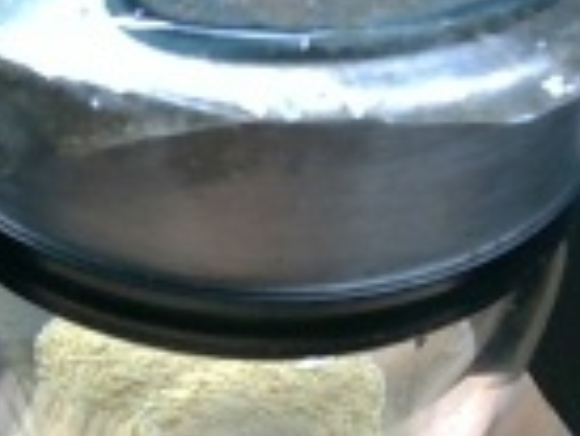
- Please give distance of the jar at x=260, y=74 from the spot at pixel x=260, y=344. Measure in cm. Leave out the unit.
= 2.0
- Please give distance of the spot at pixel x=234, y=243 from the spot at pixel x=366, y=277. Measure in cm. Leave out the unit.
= 1.0
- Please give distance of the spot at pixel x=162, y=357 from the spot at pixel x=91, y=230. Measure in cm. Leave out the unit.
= 1.2
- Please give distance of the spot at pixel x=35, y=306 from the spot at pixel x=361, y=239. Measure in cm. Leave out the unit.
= 2.4
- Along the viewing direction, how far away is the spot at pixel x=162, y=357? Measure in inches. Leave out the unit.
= 2.7
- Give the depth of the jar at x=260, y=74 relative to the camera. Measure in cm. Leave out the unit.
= 5.8
